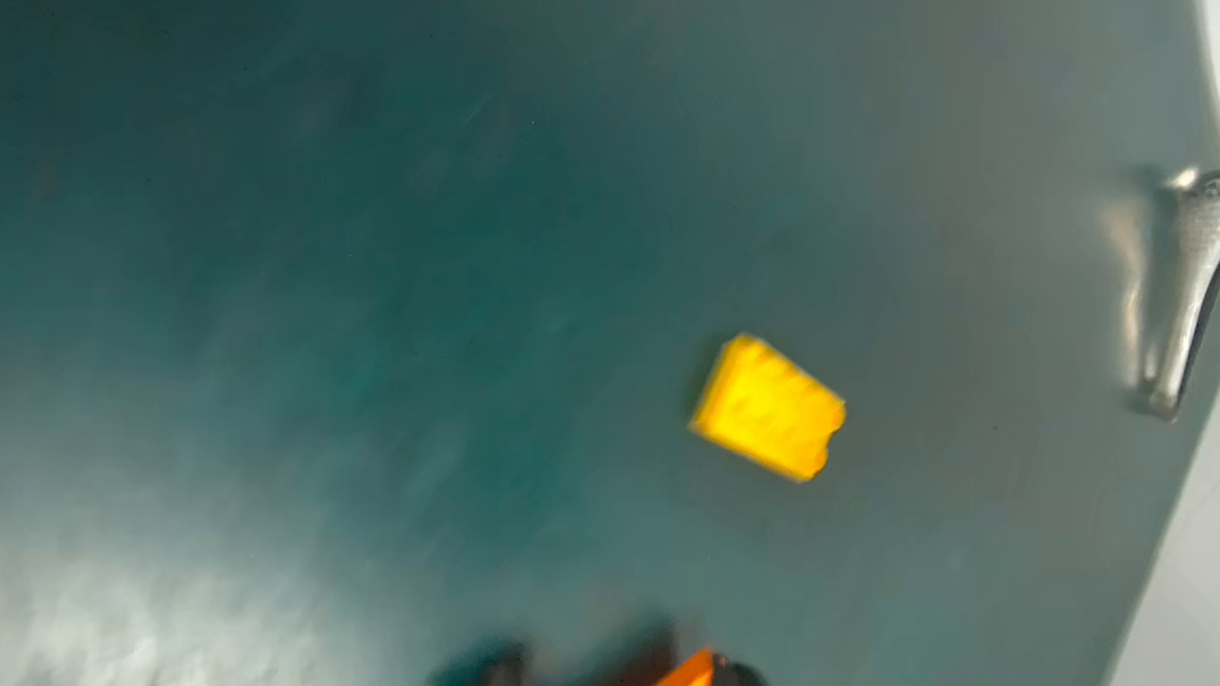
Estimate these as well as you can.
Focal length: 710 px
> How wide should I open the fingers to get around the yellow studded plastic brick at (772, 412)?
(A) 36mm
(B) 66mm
A
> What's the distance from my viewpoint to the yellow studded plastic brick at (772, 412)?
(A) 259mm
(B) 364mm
A
